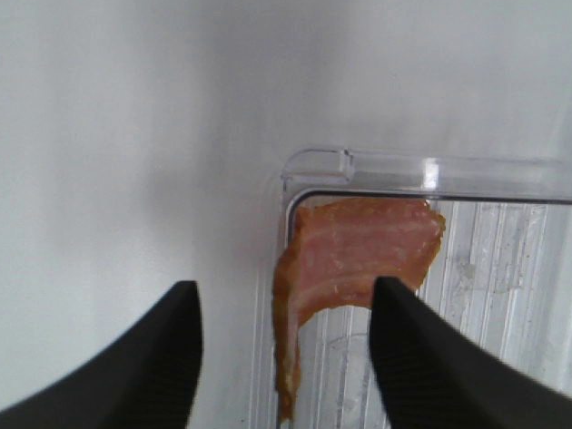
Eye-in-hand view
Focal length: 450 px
Prompt: Check if the surface at (122,402) is closer to camera than the surface at (194,206). (yes/no)
Response: yes

Prompt: How far apart are the surface at (429,321) and the surface at (69,291) in real space, point to point? Reply in plain English.
Response: The Euclidean distance from the surface at (429,321) to the surface at (69,291) measures 14.1 centimetres.

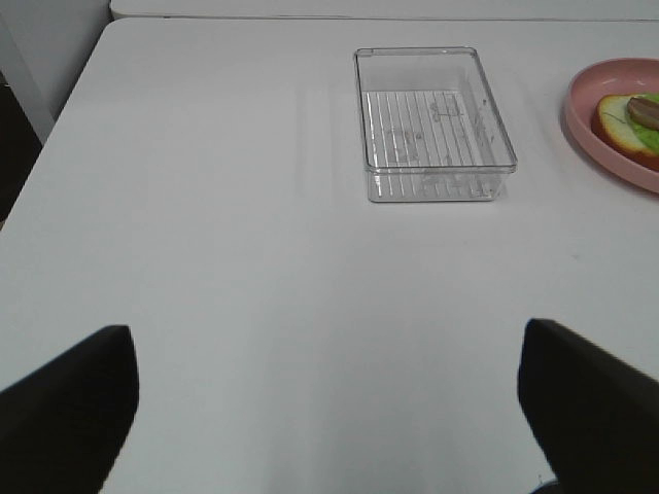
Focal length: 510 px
Prompt: Check if the surface at (445,263) is closer to camera than the surface at (53,384). (yes/no)
Response: no

Prompt: How far apart are the surface at (529,238) and the surface at (303,420) in real space, point to point? Reply in plain English.
Response: The Euclidean distance from the surface at (529,238) to the surface at (303,420) measures 25.3 centimetres.

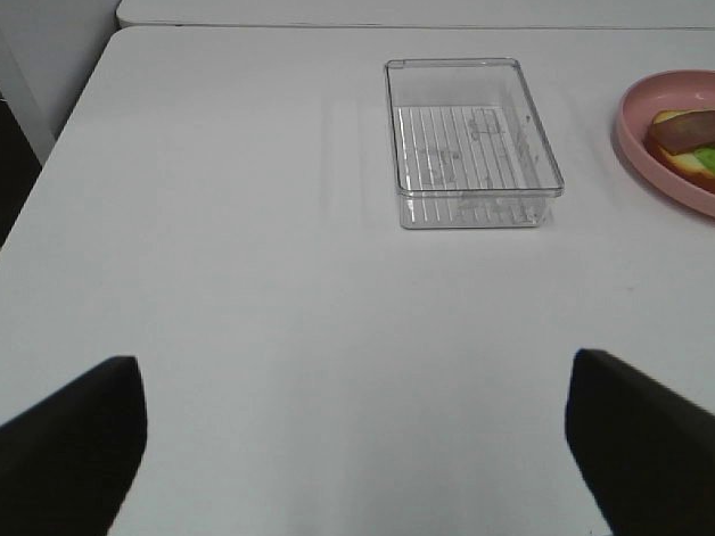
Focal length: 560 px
Prompt: Check if the surface at (455,52) is closer to camera than the surface at (90,212). (yes/no)
Response: no

Prompt: How far apart are the surface at (15,109) and the surface at (392,365) in real space, point to point? Reply in plain English.
Response: The Euclidean distance from the surface at (15,109) to the surface at (392,365) measures 43.0 centimetres.

